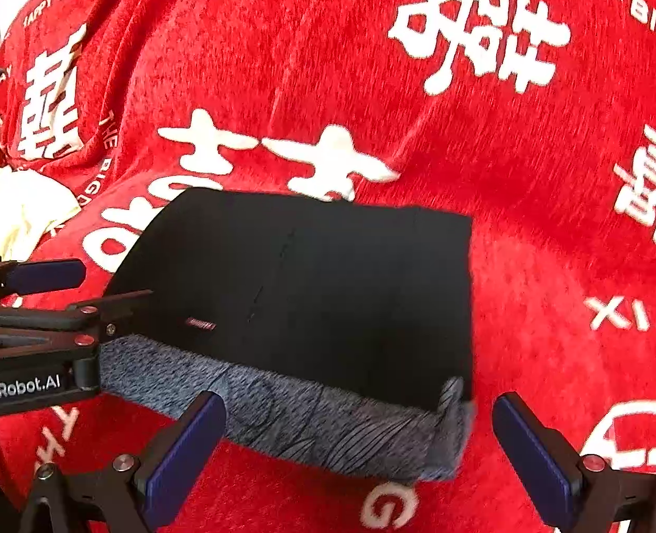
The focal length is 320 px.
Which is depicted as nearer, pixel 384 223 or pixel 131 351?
pixel 131 351

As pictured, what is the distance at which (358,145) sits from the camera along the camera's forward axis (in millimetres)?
358

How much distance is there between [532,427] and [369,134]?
13.25 inches

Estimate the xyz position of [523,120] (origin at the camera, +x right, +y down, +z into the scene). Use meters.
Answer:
(0.204, -0.165, 0.278)

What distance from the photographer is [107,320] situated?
107 millimetres

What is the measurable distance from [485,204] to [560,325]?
166 millimetres

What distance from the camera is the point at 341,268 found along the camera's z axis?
8.16 inches

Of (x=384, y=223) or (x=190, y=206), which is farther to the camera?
(x=190, y=206)

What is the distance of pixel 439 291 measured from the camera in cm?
19.4

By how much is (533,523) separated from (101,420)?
34.0cm

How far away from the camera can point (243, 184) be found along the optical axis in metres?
0.409

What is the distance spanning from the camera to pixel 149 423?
194mm

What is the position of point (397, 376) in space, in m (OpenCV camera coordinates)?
(0.036, 0.058, 0.162)

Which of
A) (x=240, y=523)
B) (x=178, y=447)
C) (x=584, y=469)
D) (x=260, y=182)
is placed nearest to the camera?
(x=584, y=469)

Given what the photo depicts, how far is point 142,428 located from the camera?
191mm

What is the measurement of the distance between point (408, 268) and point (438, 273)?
0.065 ft

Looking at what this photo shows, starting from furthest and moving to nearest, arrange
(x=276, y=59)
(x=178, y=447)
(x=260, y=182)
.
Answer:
(x=260, y=182)
(x=276, y=59)
(x=178, y=447)

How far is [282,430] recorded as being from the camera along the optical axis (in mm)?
145

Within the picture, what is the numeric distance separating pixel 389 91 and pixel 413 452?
0.329 m

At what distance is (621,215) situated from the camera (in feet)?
0.966

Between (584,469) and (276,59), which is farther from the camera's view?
(276,59)

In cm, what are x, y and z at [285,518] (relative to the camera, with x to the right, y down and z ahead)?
(-3.0, 15.4, 15.5)

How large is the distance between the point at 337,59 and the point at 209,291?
280mm
